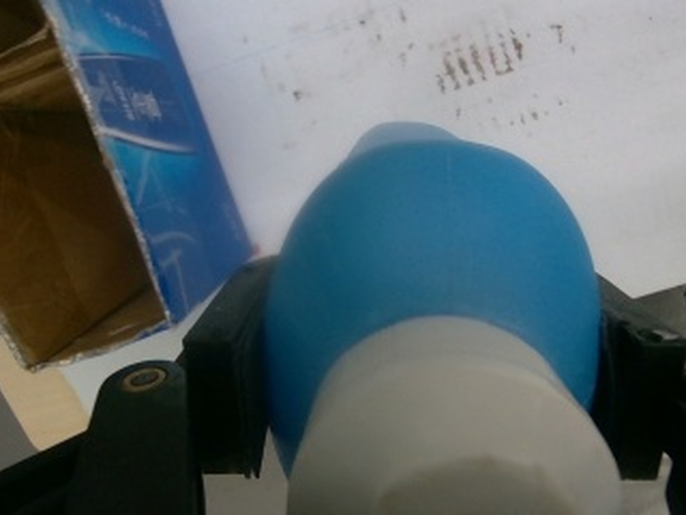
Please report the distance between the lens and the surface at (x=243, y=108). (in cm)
approximately 38.6 centimetres
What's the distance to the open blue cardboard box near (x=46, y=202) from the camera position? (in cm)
approximately 32.1 centimetres
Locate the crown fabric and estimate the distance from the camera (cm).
not in frame
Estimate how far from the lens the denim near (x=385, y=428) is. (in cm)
no denim in this image
